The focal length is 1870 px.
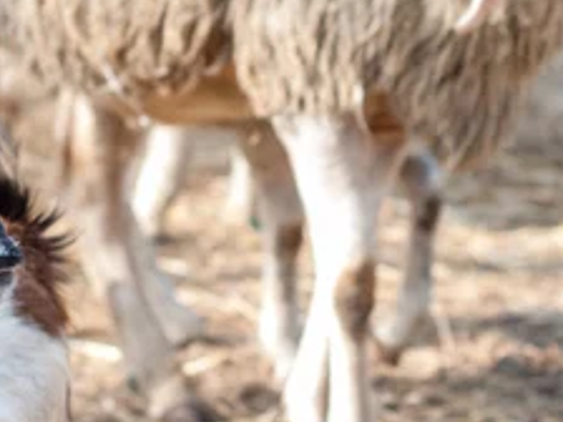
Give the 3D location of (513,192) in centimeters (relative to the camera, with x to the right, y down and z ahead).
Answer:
(94, -8, 767)

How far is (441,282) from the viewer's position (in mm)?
6518

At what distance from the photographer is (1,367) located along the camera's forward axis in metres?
3.30

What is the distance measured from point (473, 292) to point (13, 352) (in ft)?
10.7

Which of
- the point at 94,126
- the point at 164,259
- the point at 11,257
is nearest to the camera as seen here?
the point at 11,257

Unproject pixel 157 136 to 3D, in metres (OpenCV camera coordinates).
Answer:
(-0.45, -0.27, 6.80)

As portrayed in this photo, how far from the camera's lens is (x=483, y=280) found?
21.5 ft

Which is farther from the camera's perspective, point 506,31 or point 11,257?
point 506,31

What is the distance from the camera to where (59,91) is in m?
5.51

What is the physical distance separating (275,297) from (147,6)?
1.27 m

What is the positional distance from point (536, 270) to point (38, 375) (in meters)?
3.57

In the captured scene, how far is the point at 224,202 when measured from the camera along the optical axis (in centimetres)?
747

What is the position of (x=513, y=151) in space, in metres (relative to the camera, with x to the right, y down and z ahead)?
(1.00, -0.25, 8.11)

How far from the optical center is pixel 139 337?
539cm

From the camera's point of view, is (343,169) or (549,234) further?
(549,234)

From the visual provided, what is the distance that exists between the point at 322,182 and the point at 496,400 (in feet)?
4.24

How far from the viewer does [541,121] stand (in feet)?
26.2

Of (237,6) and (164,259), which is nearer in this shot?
(237,6)

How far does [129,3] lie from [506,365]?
1849 mm

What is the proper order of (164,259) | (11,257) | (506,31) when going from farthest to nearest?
(164,259)
(506,31)
(11,257)

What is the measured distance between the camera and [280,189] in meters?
5.48

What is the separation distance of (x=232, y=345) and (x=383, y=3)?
188 cm

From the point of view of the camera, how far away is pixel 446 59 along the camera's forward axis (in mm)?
4376
